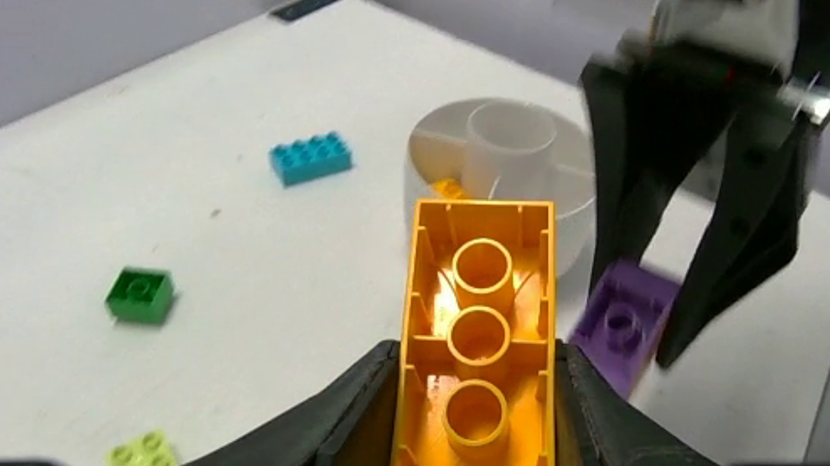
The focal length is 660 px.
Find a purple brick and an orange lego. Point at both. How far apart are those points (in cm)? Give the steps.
Purple brick: at (617, 332), depth ≈ 27.9 cm
Orange lego: at (475, 433), depth ≈ 13.7 cm
Difference across the image ≈ 5.5 cm
Depth difference = 27.9 - 13.7 = 14.2 cm
Total distance = √(difference across the image² + depth difference²) = √(5.5² + 14.2²) = 15.2 cm
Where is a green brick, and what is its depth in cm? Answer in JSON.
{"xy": [140, 299], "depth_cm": 44.7}
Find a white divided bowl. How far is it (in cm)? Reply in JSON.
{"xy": [438, 139], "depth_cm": 49.1}
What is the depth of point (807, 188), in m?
0.250
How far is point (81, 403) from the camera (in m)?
0.409
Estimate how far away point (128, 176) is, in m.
0.551
